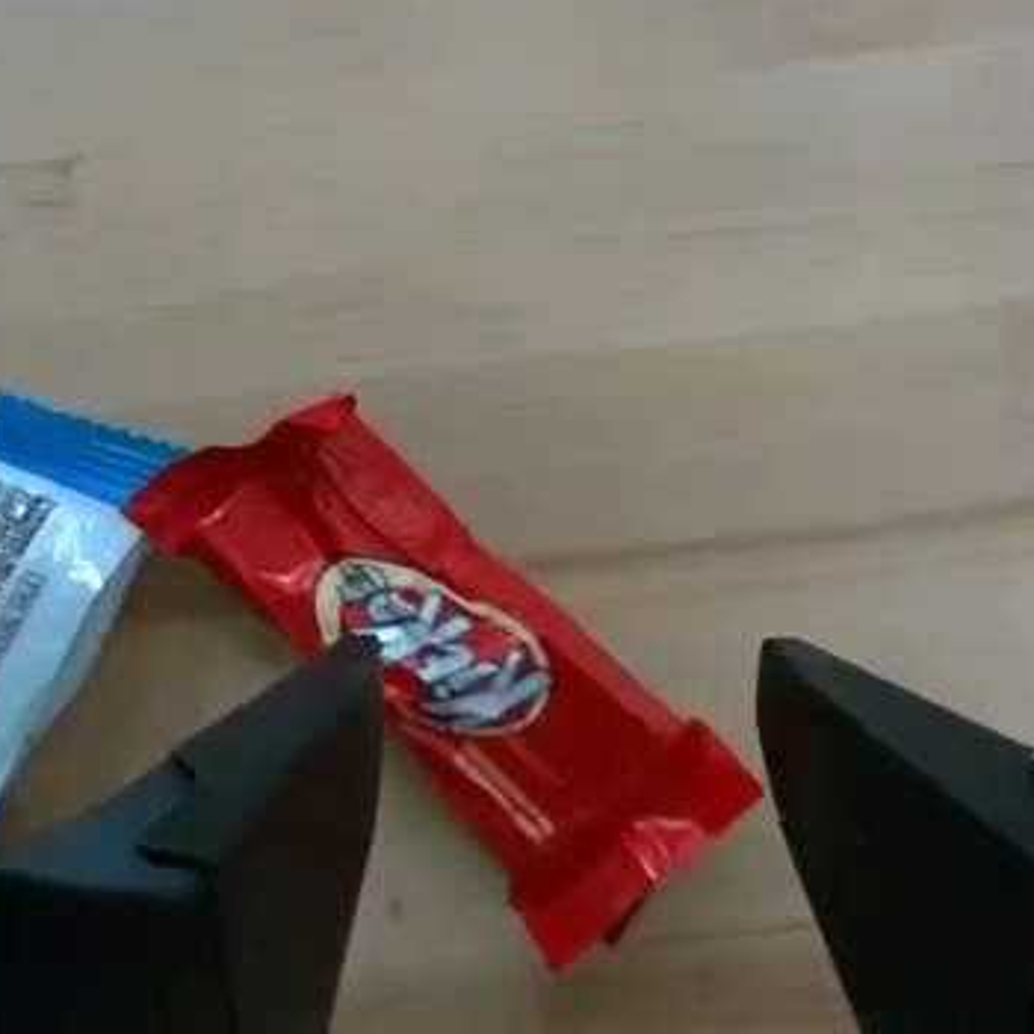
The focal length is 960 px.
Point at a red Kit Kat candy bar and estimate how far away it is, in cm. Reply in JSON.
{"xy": [592, 784], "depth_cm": 13.0}
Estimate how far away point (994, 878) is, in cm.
6.5
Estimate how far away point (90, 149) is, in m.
0.15
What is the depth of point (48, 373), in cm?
15.0
